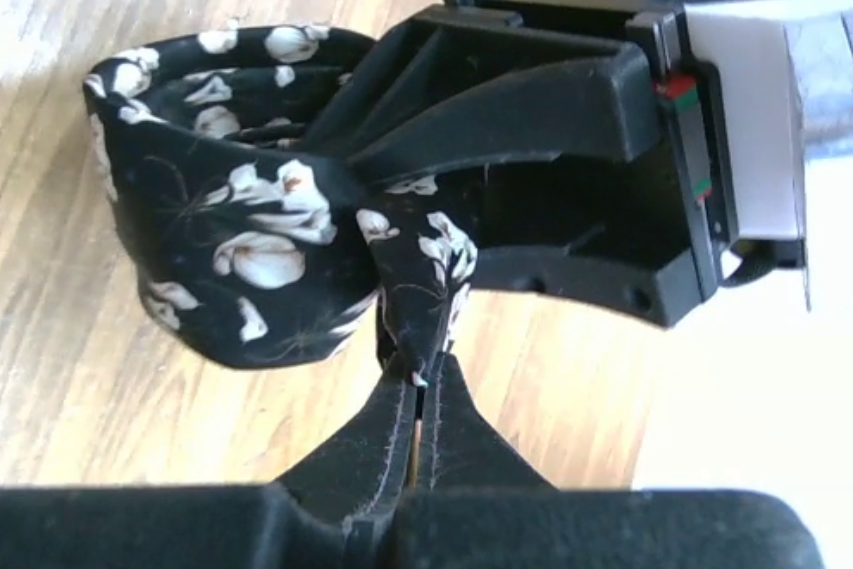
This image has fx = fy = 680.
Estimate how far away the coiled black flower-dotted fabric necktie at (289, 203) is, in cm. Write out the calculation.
True span ≈ 9.5 cm
Opposite edges: (110, 200), (473, 208)
Apparent span = √((473 - 110)² + (208 - 200)²) = 363 px
Depth = focal length × true span / apparent span = 680 × 9.5 / 363 = 17.8 cm
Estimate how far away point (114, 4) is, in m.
0.26
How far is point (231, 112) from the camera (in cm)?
20.8
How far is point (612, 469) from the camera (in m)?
0.64
